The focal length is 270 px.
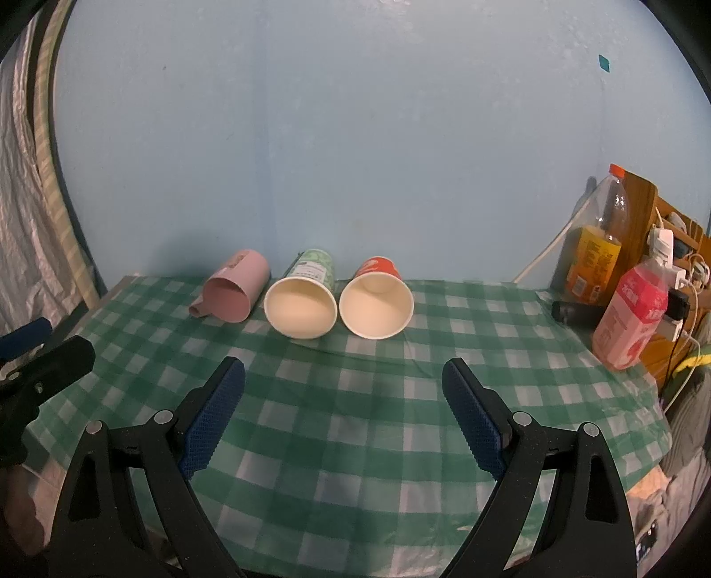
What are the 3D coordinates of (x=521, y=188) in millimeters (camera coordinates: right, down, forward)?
(272, -157, 342)

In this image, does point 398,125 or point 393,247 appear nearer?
point 398,125

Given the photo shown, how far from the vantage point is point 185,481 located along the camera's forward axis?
46 mm

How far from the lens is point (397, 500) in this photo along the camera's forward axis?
0.564ft

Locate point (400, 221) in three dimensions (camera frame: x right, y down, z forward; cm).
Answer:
(8.2, -10.1, 39.3)

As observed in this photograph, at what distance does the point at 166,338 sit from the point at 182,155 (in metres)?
0.283

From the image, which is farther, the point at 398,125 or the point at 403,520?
the point at 398,125

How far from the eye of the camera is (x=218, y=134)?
1.081 feet

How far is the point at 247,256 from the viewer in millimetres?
380

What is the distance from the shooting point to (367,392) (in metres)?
0.271

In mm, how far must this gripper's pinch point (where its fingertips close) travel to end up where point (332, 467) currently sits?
137

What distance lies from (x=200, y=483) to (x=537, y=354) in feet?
1.371

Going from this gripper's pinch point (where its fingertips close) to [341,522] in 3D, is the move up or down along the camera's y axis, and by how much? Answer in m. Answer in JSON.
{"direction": "down", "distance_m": 0.145}

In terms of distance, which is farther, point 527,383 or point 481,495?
point 527,383

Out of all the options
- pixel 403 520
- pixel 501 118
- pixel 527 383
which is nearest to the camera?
pixel 403 520

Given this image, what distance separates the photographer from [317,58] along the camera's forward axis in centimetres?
26.8

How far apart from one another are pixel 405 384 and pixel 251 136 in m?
0.381

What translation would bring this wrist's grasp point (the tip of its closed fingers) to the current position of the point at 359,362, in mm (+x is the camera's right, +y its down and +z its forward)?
(15, 47, 178)

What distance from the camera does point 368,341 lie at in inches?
13.25

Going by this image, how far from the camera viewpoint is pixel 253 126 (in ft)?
1.066

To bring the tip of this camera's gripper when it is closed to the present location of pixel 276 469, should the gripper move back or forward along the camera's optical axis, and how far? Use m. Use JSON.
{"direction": "forward", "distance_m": 0.067}

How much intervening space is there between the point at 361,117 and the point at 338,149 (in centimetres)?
5.5

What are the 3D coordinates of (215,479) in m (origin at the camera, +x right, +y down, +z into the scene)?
(-0.114, 0.166, 0.178)

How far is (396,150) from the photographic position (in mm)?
336

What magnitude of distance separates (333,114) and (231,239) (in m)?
0.253

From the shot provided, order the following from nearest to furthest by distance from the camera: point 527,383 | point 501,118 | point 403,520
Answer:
point 403,520, point 527,383, point 501,118

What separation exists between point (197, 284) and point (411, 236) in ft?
1.219
